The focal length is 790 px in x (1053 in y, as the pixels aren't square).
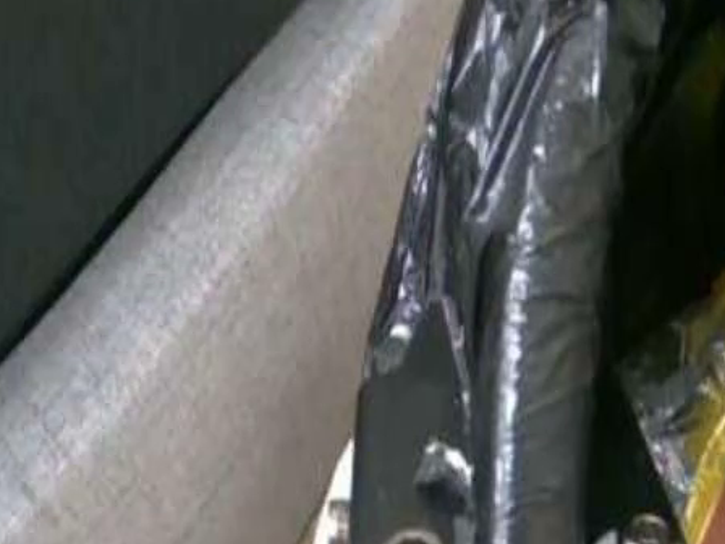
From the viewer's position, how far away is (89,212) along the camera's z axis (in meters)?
0.297

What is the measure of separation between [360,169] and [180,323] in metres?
0.107

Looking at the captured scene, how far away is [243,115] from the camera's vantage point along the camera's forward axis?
331 mm

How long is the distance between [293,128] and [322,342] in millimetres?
89

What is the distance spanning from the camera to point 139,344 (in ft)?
0.968

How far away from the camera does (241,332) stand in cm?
33.1

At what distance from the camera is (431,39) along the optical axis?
38.5cm

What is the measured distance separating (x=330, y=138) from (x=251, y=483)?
128 mm

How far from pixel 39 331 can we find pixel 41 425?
2.8 cm

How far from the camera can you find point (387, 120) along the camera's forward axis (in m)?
0.375

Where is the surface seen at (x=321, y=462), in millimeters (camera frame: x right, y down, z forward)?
(-23, 78, 420)

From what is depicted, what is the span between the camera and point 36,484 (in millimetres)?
274

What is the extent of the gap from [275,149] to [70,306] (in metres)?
0.094

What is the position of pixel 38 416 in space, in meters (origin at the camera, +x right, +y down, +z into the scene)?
(-0.118, 0.040, 0.282)

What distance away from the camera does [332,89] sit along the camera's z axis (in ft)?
1.122

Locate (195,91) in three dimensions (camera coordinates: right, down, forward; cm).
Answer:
(-6.7, -5.3, 31.8)

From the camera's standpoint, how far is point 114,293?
0.301 metres
